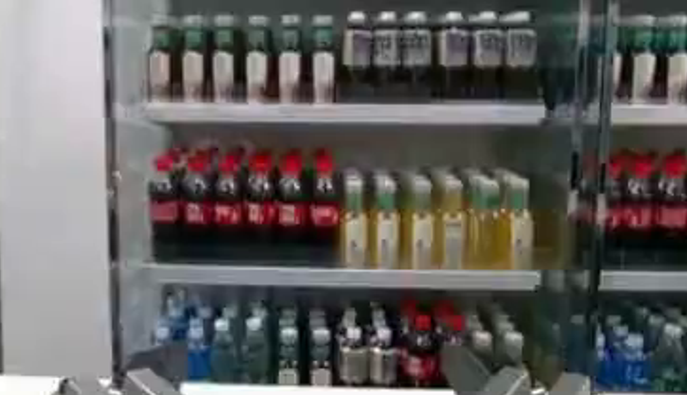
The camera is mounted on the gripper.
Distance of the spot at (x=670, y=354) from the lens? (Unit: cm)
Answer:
Its depth is about 143.7 cm.
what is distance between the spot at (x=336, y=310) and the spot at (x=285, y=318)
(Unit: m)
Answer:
Roughly 0.138 m in a straight line.
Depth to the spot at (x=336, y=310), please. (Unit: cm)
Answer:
That's 158.0 cm.
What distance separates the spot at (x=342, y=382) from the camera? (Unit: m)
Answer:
It's 1.426 m away.
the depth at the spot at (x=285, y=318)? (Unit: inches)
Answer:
Approximately 59.8 in.
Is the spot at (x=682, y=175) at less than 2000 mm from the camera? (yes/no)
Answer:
yes
